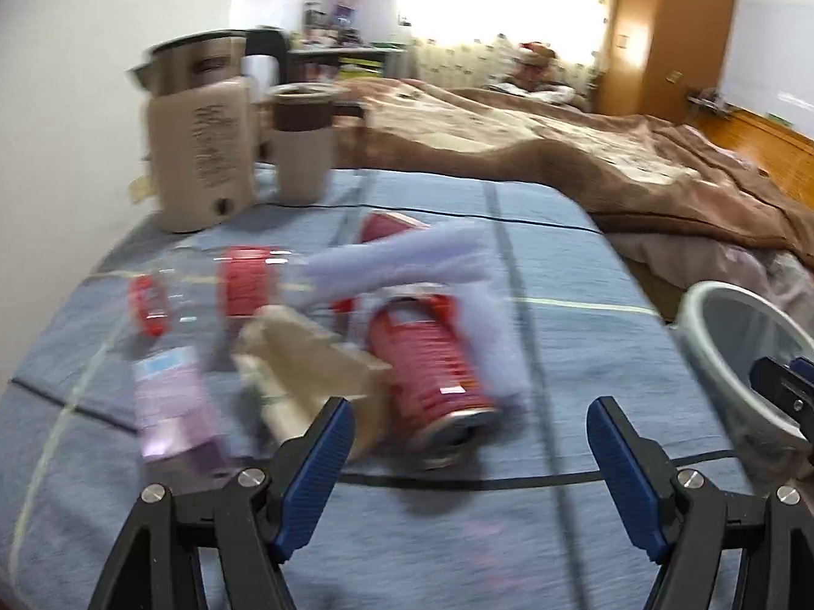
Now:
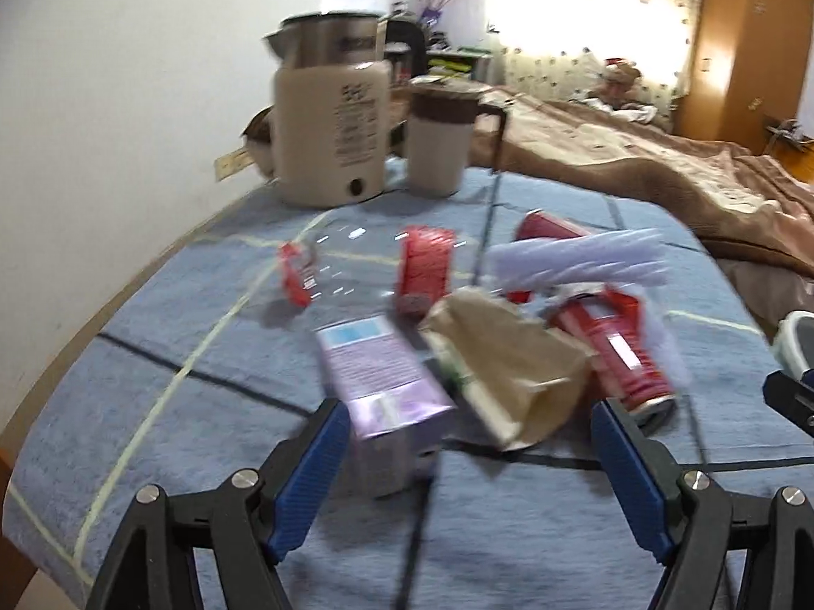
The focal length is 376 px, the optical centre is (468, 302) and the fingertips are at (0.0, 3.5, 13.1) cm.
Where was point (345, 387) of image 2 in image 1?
[145, 416]
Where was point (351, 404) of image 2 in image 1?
[146, 431]
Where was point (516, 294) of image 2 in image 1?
[341, 303]
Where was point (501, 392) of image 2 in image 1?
[308, 410]
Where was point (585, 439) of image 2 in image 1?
[399, 455]
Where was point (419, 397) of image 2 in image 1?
[198, 423]
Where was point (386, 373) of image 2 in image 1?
[178, 401]
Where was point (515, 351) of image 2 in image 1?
[316, 368]
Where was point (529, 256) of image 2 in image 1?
[331, 265]
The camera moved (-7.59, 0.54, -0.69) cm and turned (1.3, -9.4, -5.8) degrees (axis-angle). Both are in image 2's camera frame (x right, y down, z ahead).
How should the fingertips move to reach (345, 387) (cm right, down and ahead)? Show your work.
Same point in image 1: (145, 416)
Lens distortion: too large to triangulate
Depth ≈ 13.8 cm
Right of the camera ≈ -4.8 cm
Down from the camera ≈ 3.3 cm
From the fingertips = (right, down, depth) - fingertips = (-4.8, 3.3, 13.8) - (0.0, 3.5, 13.1) = (-4.8, -0.2, 0.7) cm
Between the fingers? maybe
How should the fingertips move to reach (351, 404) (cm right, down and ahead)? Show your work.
Same point in image 1: (146, 431)
Lens distortion: too large to triangulate
Depth ≈ 13.2 cm
Right of the camera ≈ -4.4 cm
Down from the camera ≈ 3.8 cm
From the fingertips = (right, down, depth) - fingertips = (-4.4, 3.8, 13.2) - (0.0, 3.5, 13.1) = (-4.4, 0.3, 0.1) cm
Between the fingers? maybe
